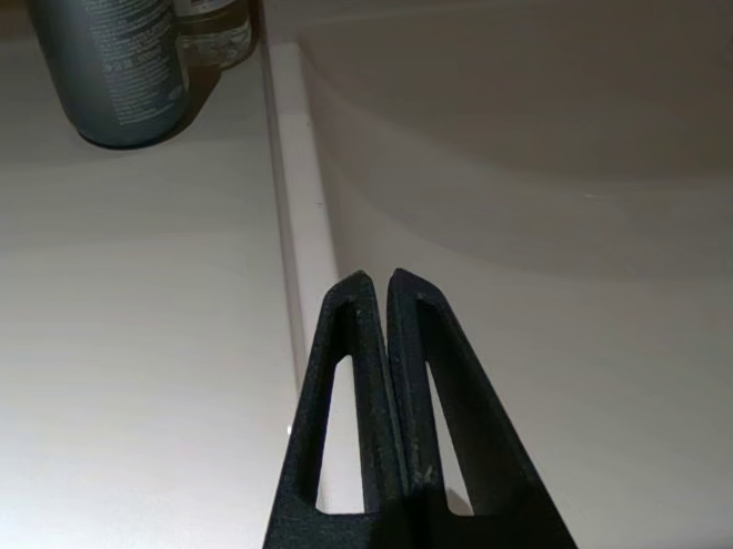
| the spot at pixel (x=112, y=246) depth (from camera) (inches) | 15 |
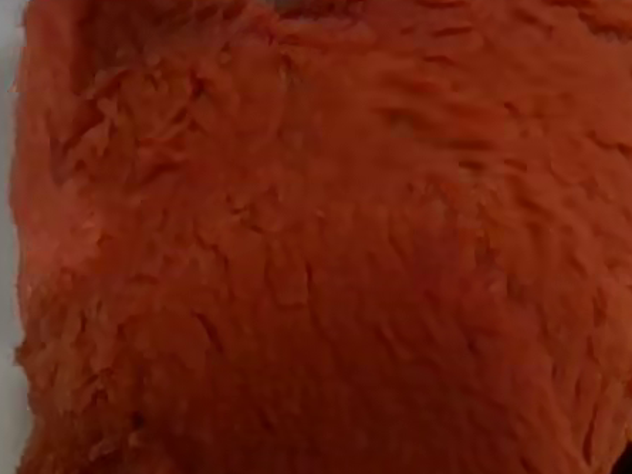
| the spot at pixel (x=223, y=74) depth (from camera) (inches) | 3 |
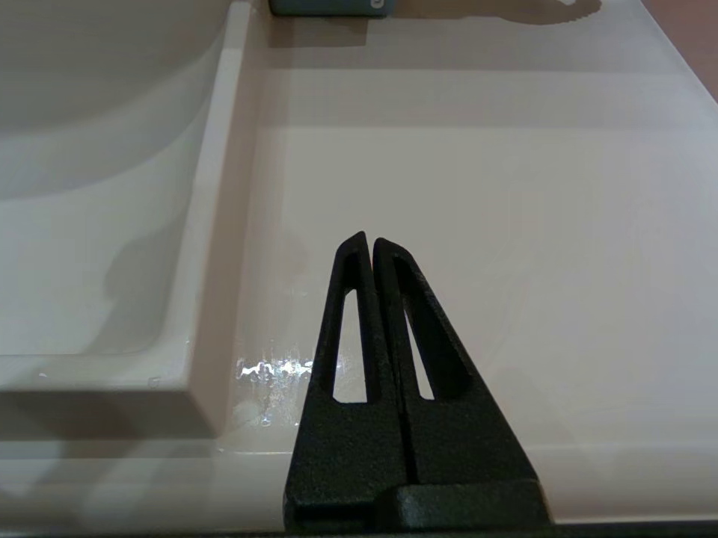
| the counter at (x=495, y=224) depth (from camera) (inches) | 12 |
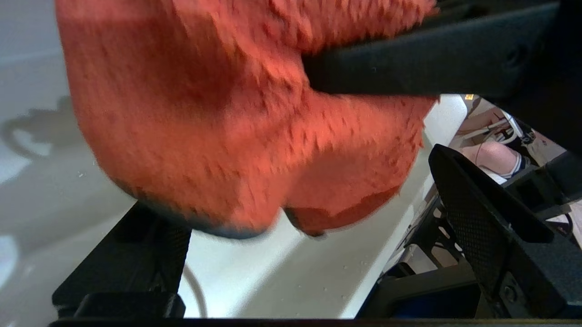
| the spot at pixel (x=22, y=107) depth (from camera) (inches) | 9 |
